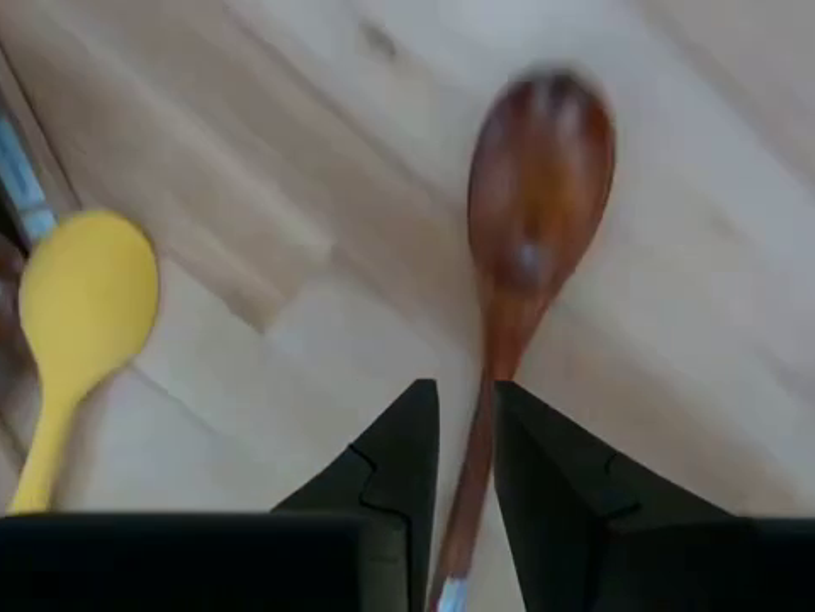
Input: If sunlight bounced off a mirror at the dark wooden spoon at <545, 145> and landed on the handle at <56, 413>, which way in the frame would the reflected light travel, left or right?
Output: left
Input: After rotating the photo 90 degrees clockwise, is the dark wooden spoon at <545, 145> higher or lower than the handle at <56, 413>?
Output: lower
